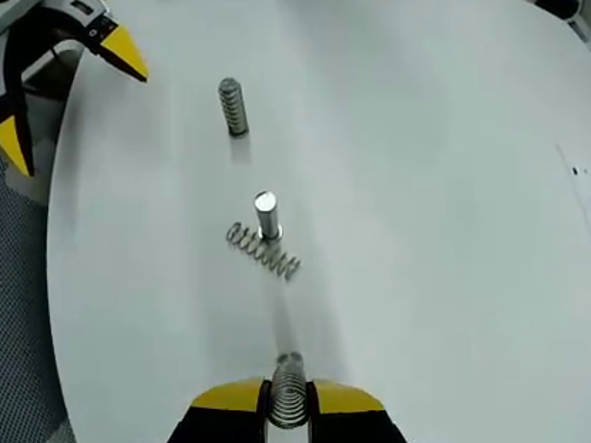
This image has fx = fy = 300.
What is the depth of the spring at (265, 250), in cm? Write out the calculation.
Actual size: about 5.5 cm
Opposite edges: (231, 226), (295, 271)
Size in pixels = sqrt((295 - 231)^2 + (271 - 226)^2) = 78 px
Distance = focal length * actual size / size in pixels = 300 * 5.5 / 78 = 21.2 cm
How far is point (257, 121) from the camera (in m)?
0.237
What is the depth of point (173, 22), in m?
0.282
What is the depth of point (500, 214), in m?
0.217
